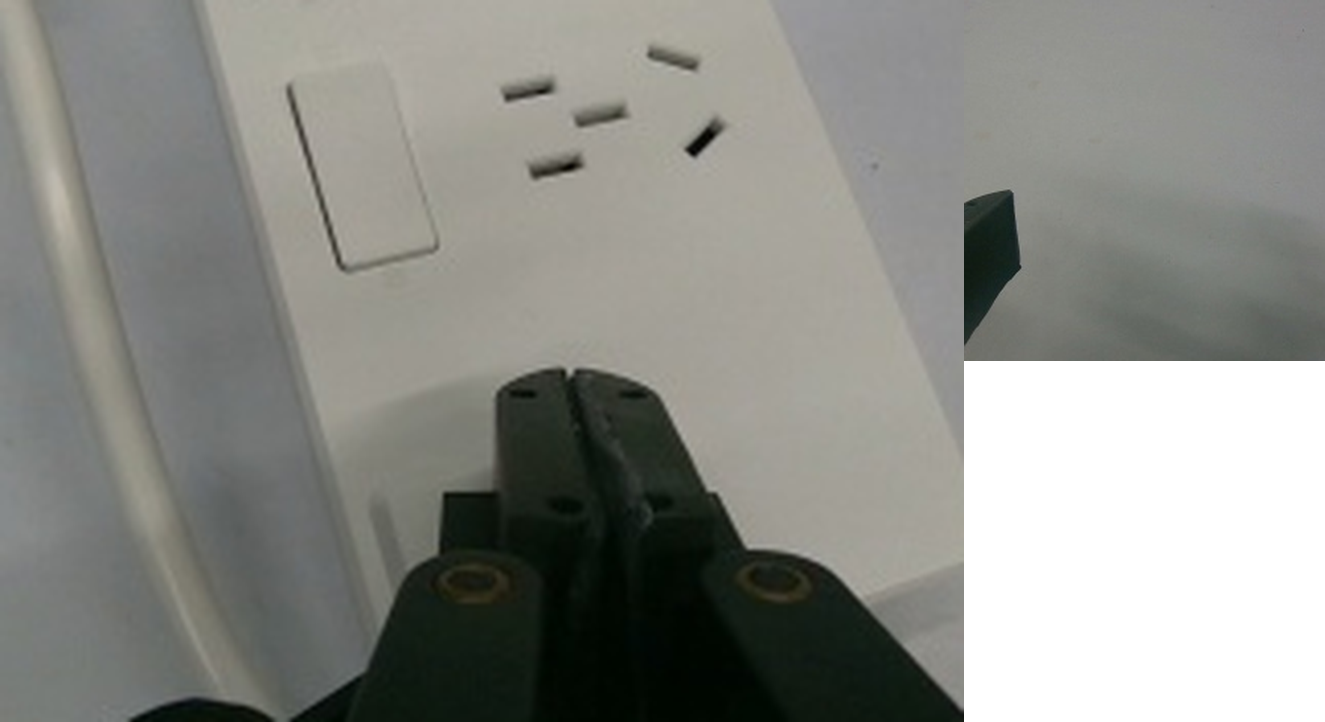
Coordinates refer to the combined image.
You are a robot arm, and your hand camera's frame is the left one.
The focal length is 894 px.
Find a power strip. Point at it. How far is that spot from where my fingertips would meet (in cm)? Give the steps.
Where the fingertips would meet: pixel (584, 498), depth ≈ 11.4 cm
Power strip: pixel (666, 280), depth ≈ 12.3 cm
Ahead = object depth - fingertip depth = 12.3 - 11.4 = 0.9 cm
Right of the fingertips ≈ 1.2 cm
Down from the fingertips ≈ -2.9 cm
Straight-line distance = √(ahead² + right² + down²) = √(0.9² + 1.2² + (-2.9)²) = 3.3 cm
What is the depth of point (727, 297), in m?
0.12
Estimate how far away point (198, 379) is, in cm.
13.7
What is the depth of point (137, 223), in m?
0.14
